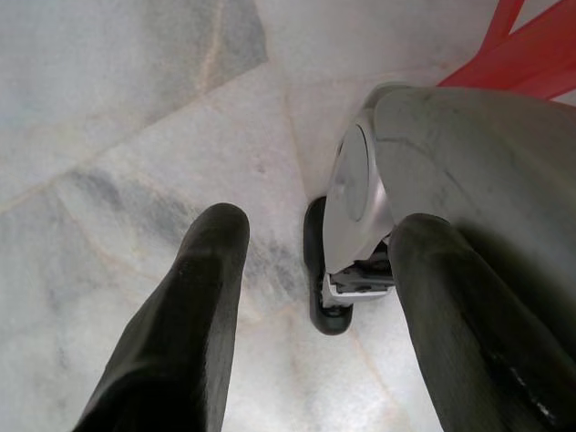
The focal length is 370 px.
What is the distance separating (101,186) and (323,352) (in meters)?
0.42

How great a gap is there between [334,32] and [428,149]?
18.85 inches

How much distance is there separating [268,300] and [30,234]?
367 mm

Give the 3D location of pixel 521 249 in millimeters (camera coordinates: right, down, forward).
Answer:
(50, 7, 76)

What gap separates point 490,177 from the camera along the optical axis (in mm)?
89

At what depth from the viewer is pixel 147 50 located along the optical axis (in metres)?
0.53

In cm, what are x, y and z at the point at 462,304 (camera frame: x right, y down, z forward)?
(3.1, 1.6, 6.4)

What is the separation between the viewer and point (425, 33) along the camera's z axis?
0.53m

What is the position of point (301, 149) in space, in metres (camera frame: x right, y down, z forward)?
(0.020, -0.100, 0.542)

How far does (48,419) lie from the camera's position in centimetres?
56.0

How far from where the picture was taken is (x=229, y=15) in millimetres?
532

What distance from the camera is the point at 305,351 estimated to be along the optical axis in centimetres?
56.8

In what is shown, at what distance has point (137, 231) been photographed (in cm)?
55.0

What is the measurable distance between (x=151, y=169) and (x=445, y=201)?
505mm

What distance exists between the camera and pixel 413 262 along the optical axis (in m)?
0.08

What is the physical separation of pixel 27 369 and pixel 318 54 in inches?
25.28

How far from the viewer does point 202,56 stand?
535mm
